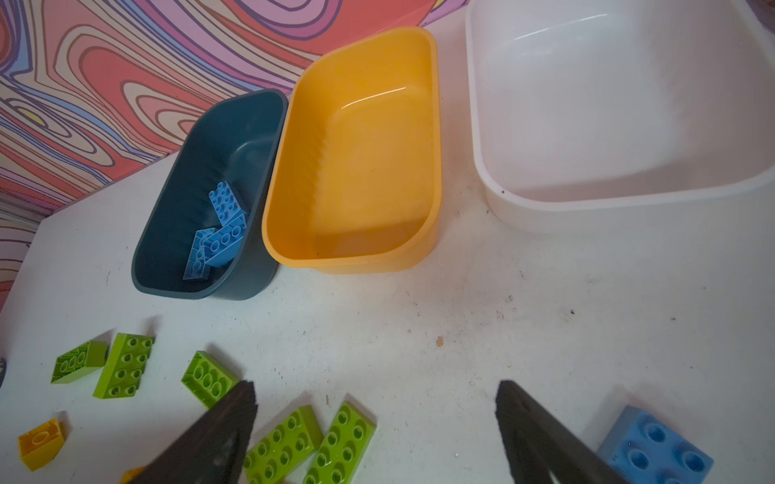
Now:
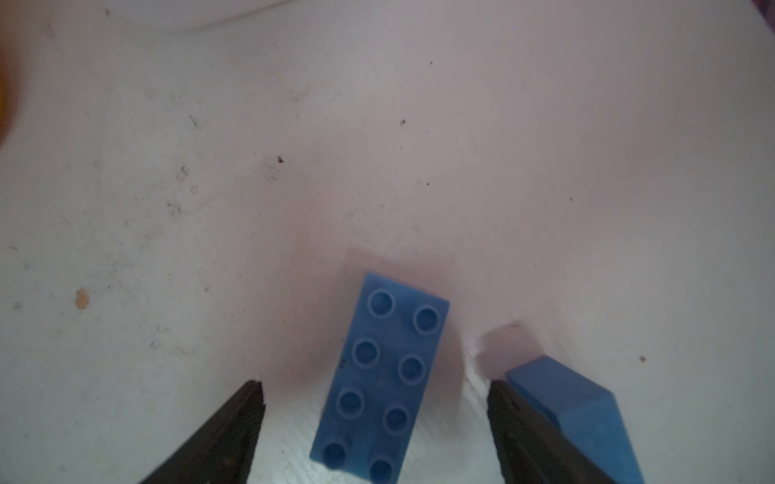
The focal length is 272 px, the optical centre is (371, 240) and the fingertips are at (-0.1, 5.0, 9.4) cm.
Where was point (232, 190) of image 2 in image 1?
[537, 318]
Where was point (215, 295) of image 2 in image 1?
[513, 372]
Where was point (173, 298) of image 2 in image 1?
[488, 362]
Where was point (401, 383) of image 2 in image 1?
out of view
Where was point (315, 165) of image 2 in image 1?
[597, 323]
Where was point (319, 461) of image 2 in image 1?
out of view
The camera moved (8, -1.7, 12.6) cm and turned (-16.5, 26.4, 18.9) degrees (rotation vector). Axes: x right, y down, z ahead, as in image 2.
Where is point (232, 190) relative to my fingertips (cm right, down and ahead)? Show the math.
Same point in image 1: (537, 318)
Lens distortion: small
Corrected for the turn = (537, 318) rotated by (16.5, -26.4, -18.9) degrees = (396, 203)
Disparity in x = 396 - 232 = 164 px
Pixels from centre = 396 - 371 = 25 px
Depth = (focal length * move right - pixels from centre * move ahead) / disparity = (272 * 8 - 25 * 12.6) / 164 = (2176 - 315) / 164 = 1861 / 164 = 11.3 cm
Right of the camera = (x - centre x) * depth / focal length = (232 - 371) * 11.3 / 272 = -5.8 cm
Down from the camera = (y - centre y) * depth / focal length = (190 - 240) * 11.3 / 272 = -2.1 cm
Offset = (right, down, depth) - fingertips = (-5.8, -2.1, 11.3) - (-0.1, 5.0, 9.4) = (-5.7, -7.1, 1.9) cm
If I closed now, would that point be between the fingertips? no
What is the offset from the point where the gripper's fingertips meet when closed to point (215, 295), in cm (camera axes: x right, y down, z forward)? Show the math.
Same point in image 1: (513, 372)
Lens distortion: small
Corrected for the turn = (513, 372) rotated by (16.5, -26.4, -18.9) degrees = (389, 251)
Disparity in x = 389 - 215 = 174 px
Pixels from centre = 389 - 371 = 18 px
Depth = (focal length * move right - pixels from centre * move ahead) / disparity = (272 * 8 - 18 * 12.6) / 174 = (2176 - 226.8) / 174 = 1949.2 / 174 = 11.2 cm
Right of the camera ≈ -6.4 cm
Down from the camera ≈ 2.1 cm
Offset = (right, down, depth) - fingertips = (-6.4, 2.1, 11.2) - (-0.1, 5.0, 9.4) = (-6.3, -2.9, 1.8) cm
If I closed now, would that point be between the fingertips? no
